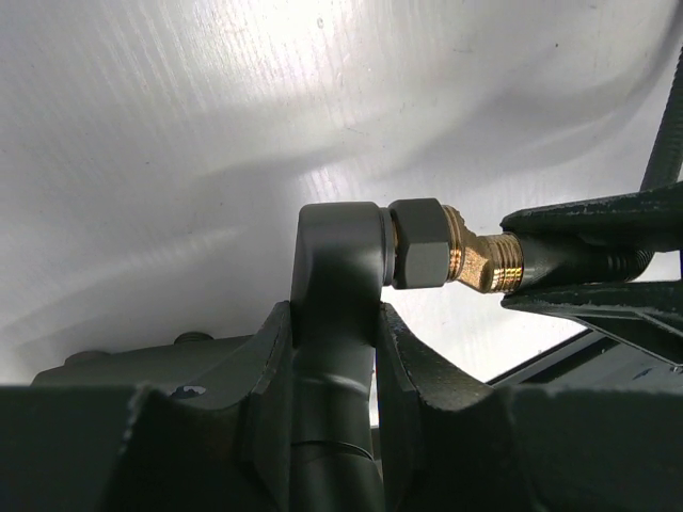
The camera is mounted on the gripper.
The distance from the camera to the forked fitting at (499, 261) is 132 millimeters.
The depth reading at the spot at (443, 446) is 49 millimeters.
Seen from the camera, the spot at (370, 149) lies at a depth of 179 millimeters.
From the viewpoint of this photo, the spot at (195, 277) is 180 millimeters away.
